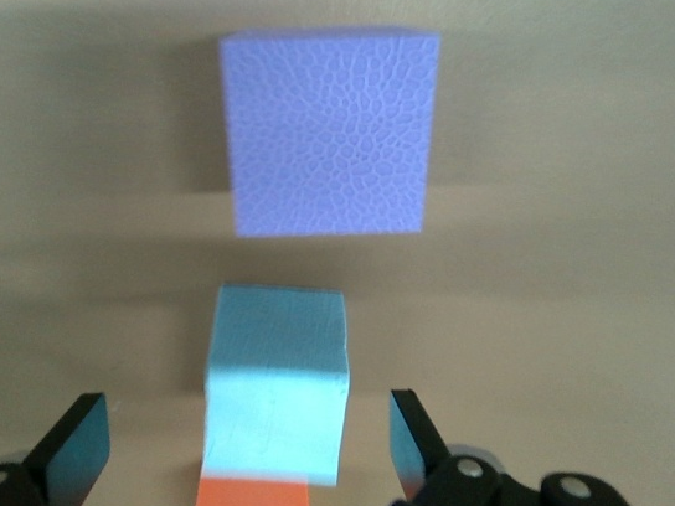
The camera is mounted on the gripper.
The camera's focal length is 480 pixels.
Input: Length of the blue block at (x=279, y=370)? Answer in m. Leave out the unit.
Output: 0.086
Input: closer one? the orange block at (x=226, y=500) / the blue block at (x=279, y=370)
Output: blue block
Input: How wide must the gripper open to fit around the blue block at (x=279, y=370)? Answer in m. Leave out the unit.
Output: 0.055
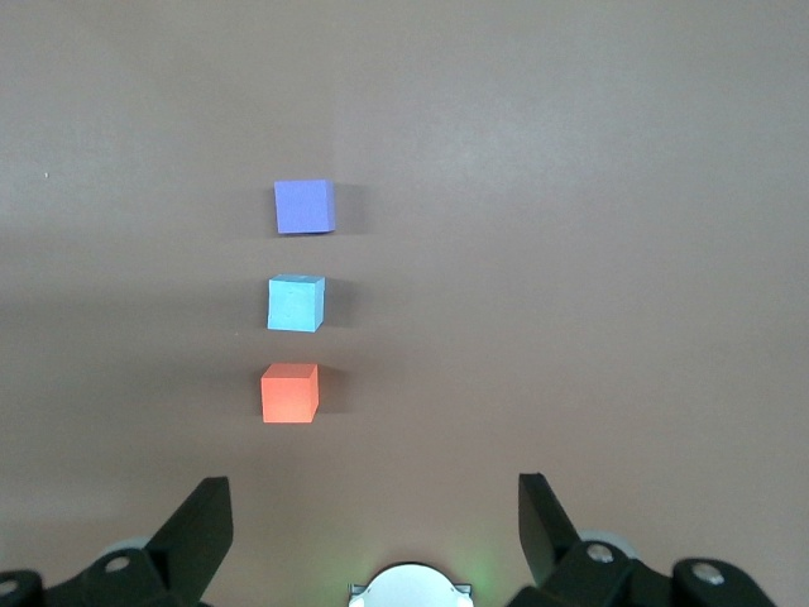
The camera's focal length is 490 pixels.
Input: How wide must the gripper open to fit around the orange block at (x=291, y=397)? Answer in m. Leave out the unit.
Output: 0.070
